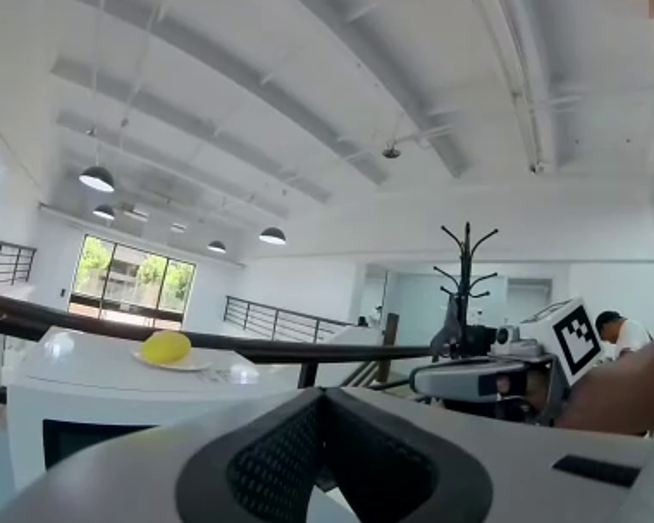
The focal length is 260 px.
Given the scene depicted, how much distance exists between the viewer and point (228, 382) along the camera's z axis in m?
0.400

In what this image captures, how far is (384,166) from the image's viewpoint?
4.341m

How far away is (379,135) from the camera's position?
366.7cm

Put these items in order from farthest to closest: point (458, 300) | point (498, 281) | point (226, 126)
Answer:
point (498, 281) → point (226, 126) → point (458, 300)

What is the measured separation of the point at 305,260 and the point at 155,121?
415.9 centimetres

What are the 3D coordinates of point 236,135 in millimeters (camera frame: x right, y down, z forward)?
(-1556, -2204, 4127)

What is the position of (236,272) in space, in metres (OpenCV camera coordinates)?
(-2.481, 0.307, 6.927)

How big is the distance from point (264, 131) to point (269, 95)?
3.002 ft

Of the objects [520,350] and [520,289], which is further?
[520,289]

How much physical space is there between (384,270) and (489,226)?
9.049 ft

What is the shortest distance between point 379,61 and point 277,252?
4984 mm

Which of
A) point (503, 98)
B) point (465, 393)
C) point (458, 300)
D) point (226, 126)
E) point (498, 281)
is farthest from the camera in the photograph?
point (498, 281)

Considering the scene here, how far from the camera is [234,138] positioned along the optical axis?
4.247 metres

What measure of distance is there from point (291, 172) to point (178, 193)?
3296mm

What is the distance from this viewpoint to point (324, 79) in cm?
280.2

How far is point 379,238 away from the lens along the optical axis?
191.49 inches

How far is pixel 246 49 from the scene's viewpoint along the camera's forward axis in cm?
245.5

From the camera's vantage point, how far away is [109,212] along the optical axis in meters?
4.863

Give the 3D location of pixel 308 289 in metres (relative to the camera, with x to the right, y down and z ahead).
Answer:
(-0.405, 0.641, 5.826)

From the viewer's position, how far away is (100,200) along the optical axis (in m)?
5.379

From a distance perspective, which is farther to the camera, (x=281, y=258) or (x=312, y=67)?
(x=281, y=258)

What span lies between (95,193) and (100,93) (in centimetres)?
370.2

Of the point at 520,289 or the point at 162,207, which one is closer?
the point at 520,289
